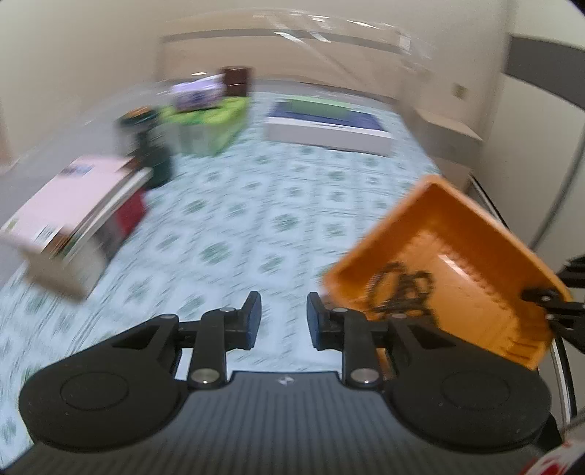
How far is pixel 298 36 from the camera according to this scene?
1.296 meters

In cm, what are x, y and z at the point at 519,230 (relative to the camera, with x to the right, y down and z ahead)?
(123.0, -0.7, 103.8)

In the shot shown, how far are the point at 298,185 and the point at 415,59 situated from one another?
1.402 m

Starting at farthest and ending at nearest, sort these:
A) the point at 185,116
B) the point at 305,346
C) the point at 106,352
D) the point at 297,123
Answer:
the point at 297,123, the point at 185,116, the point at 305,346, the point at 106,352

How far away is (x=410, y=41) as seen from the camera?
1191mm

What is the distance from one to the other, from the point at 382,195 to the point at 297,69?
1.247 metres

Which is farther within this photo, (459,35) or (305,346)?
(459,35)

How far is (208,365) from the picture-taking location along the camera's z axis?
0.209 feet

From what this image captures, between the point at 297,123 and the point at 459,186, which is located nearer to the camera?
the point at 297,123

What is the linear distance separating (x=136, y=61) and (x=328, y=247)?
1674mm

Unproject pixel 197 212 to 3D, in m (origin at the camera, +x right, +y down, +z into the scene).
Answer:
(-0.155, -0.034, 0.463)

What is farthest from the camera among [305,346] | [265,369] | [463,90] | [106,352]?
[463,90]

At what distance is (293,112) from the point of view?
761 mm

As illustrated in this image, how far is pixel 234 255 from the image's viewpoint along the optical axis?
39.4 cm

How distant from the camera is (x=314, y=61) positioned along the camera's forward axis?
4.483 feet

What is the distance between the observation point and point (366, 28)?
119.9 cm

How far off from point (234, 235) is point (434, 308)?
1.024ft

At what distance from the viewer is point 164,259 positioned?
1.240ft

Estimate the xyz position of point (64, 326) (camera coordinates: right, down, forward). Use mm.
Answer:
(-303, 129, 265)

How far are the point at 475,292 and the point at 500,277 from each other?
4.1cm

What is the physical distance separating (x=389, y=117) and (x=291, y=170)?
0.761 metres

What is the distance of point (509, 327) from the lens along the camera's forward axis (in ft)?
0.790

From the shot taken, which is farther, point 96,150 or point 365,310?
point 96,150
